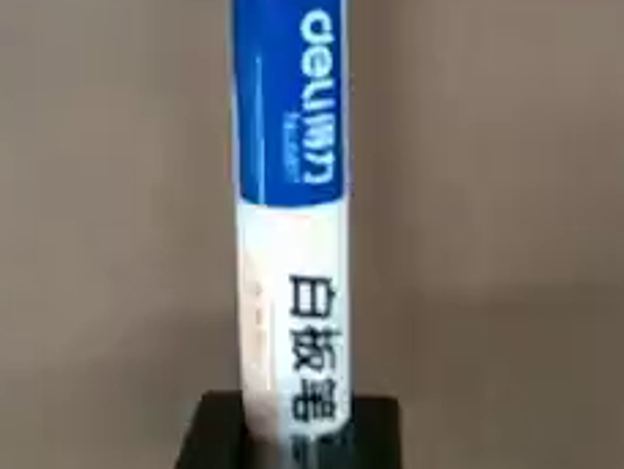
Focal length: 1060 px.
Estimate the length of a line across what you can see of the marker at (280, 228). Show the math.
True size: about 1.4 cm
Endpoints: (238, 230), (347, 227)
Apparent size = sqrt((347 - 238)^2 + (230 - 227)^2) = 109 px
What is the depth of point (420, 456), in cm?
17.1
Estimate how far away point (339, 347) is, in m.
0.134
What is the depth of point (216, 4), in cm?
15.3
